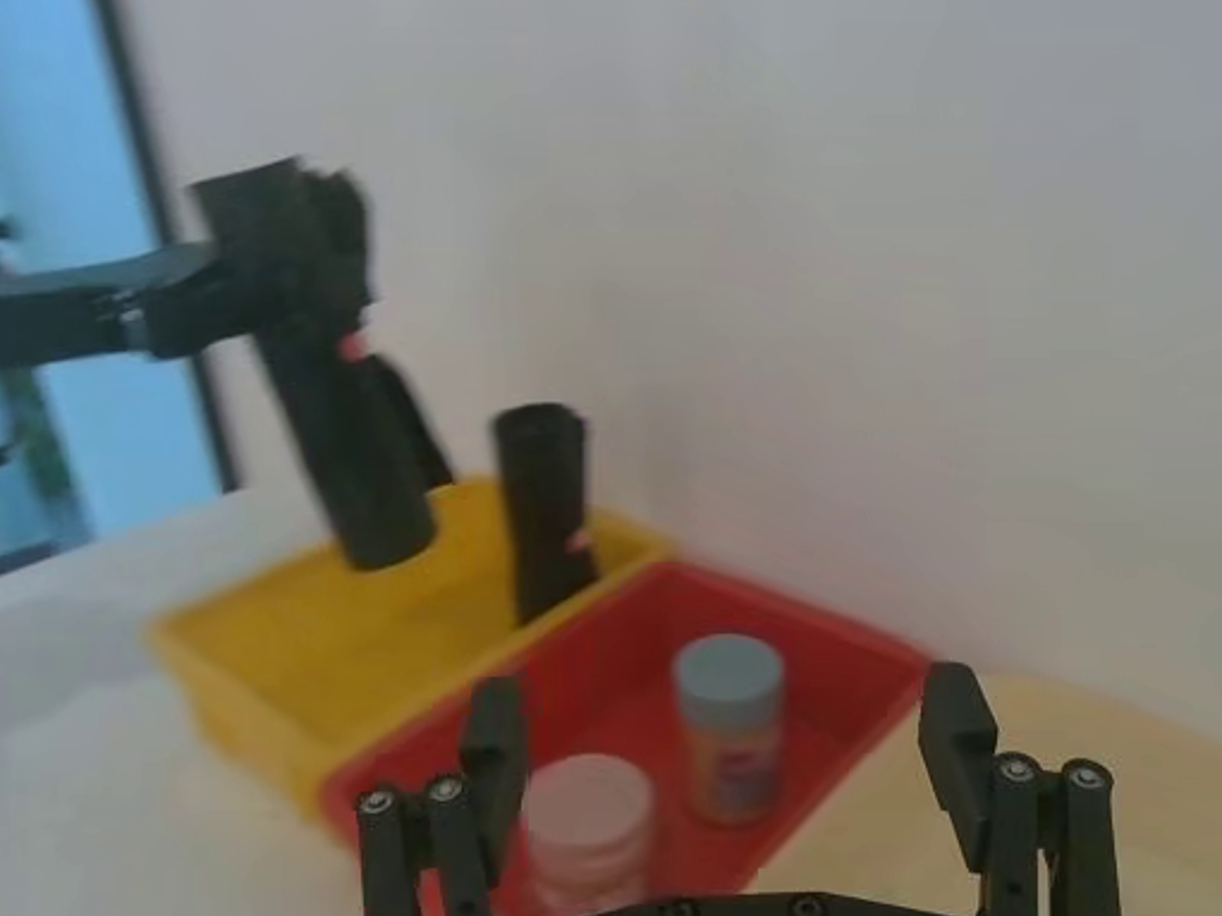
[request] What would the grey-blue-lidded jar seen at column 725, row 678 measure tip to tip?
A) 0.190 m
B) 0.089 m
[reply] B
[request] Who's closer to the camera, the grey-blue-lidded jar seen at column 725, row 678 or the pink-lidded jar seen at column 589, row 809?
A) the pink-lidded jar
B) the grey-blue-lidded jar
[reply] A
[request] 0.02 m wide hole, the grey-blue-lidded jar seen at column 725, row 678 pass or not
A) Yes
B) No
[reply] B
